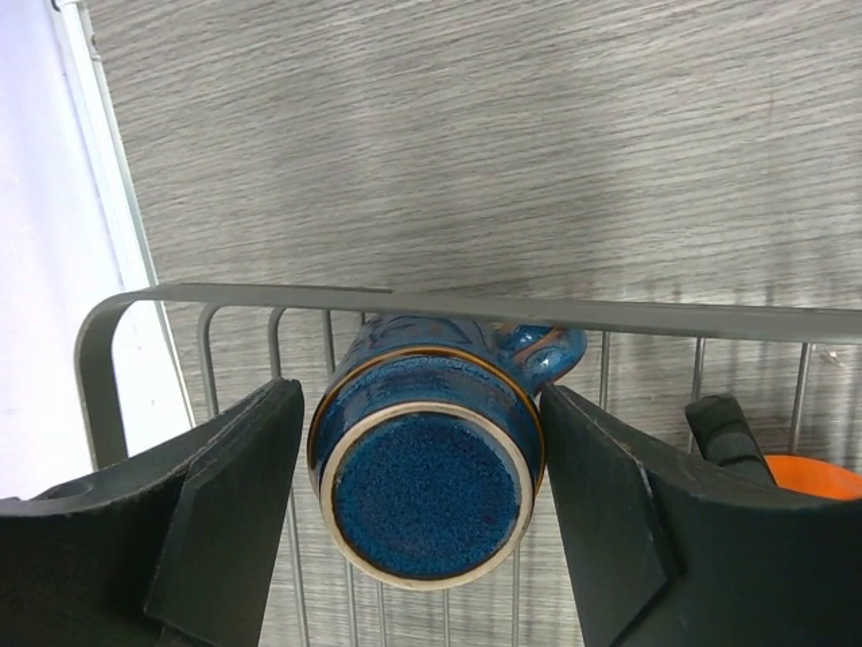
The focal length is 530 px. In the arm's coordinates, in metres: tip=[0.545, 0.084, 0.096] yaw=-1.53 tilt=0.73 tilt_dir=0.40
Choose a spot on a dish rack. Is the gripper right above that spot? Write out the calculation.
Dish rack: at (103, 437)
Going straight down, the gripper lands at: (420, 391)
Offset right in the image ≈ -0.073 m
Offset up in the image ≈ -0.007 m
Image right, in the arm's axes = (cos(yaw), sin(yaw)) = (cos(-1.53), sin(-1.53)) = (0.041, -0.999)
Image up, in the arm's axes = (-sin(yaw), cos(yaw)) = (0.999, 0.041)
Move = offset right * image right + offset up * image up = -0.073 * (0.041, -0.999) + (-0.007) * (0.999, 0.041) = (-0.010, 0.073) m
Goal = tip + move = (0.545, 0.084) + (-0.010, 0.073) = (0.535, 0.157) m
Length of the move = sqrt((-0.010)^2 + 0.073^2) = 0.074 m
Lined up (within 0.02 m)? 0.074 >= 0.02, so no
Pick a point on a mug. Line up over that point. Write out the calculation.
Mug: at (426, 444)
Going straight down, the gripper lands at: (420, 391)
Offset right in the image ≈ 0.012 m
Offset up in the image ≈ 0.000 m
Image right, in the arm's axes = (cos(yaw), sin(yaw)) = (cos(-1.53), sin(-1.53)) = (0.041, -0.999)
Image up, in the arm's axes = (-sin(yaw), cos(yaw)) = (0.999, 0.041)
Move = offset right * image right + offset up * image up = 0.012 * (0.041, -0.999) + 0.000 * (0.999, 0.041) = (0.000, -0.012) m
Goal = tip + move = (0.545, 0.084) + (0.000, -0.012) = (0.545, 0.072) m
Length of the move = sqrt(0.000^2 + (-0.012)^2) = 0.012 m
Lined up before moving (within 0.02 m)? 0.012 < 0.02, so yes
